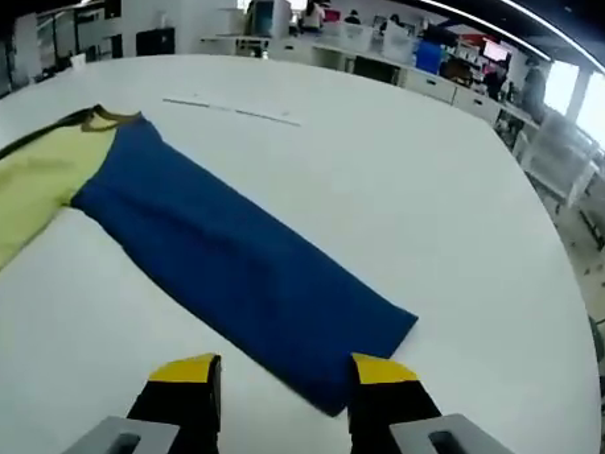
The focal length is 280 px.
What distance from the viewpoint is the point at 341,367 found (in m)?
0.14

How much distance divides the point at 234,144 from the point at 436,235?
10.05 inches

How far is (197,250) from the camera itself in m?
0.19

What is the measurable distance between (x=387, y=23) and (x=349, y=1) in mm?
4799

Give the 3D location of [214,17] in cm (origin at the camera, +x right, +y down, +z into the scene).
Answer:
(-81.4, -206.8, 207.1)

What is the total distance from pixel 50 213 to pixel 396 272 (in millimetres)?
326

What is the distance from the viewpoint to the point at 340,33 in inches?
73.20

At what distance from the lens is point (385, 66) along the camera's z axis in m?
2.68

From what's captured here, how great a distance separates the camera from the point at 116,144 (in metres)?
0.30

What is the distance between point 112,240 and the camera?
0.19 meters

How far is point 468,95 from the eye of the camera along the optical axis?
1690mm

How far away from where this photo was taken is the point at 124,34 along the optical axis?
2256 mm

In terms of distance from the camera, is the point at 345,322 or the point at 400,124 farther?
the point at 400,124

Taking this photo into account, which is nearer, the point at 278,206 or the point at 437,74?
the point at 278,206

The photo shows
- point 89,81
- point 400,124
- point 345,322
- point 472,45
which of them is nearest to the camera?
point 345,322

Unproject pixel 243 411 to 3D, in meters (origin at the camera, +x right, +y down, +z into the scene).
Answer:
(-0.029, 0.095, 0.118)

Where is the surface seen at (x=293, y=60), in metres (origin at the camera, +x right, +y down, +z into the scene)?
(-0.052, -1.418, 2.066)

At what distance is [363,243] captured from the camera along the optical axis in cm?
22.5

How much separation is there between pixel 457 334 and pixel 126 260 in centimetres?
24.9

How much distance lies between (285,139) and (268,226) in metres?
0.18

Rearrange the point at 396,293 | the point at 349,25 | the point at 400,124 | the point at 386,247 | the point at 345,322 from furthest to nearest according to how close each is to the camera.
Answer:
the point at 349,25
the point at 400,124
the point at 386,247
the point at 396,293
the point at 345,322

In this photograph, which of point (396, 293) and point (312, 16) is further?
point (312, 16)

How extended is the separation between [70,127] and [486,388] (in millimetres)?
650
